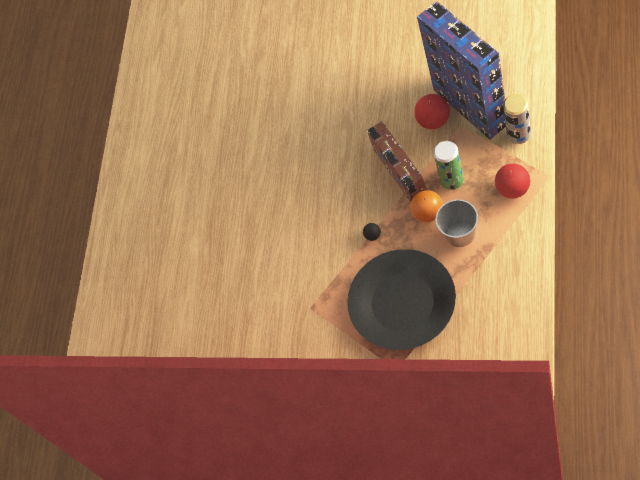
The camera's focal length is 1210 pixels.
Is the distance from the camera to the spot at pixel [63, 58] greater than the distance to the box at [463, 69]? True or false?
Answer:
true
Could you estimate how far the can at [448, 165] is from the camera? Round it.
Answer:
2.6 m
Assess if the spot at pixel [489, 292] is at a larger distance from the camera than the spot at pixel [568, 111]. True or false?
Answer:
false
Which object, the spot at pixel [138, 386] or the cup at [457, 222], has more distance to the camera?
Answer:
the cup at [457, 222]
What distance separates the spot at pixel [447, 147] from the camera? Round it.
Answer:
2.6 m
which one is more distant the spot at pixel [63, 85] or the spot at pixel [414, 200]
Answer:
the spot at pixel [63, 85]
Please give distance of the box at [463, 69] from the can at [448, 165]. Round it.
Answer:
0.2 m
